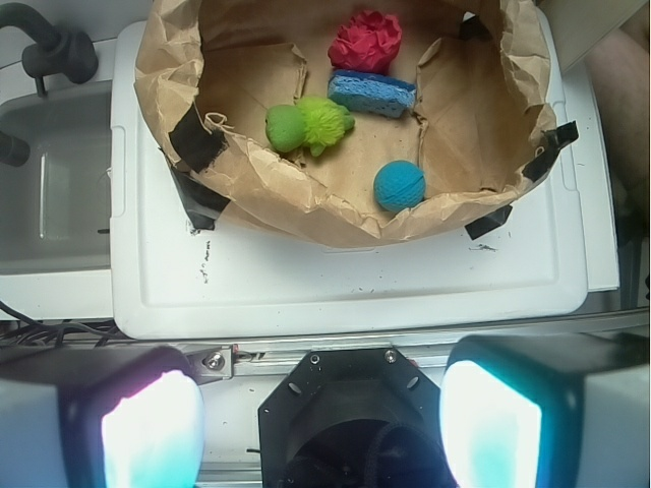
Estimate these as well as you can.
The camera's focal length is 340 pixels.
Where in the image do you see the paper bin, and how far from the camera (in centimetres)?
(304, 202), 16.5 centimetres
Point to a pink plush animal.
I can't answer that: there isn't a pink plush animal in the photo.
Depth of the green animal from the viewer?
Approx. 25.5 centimetres
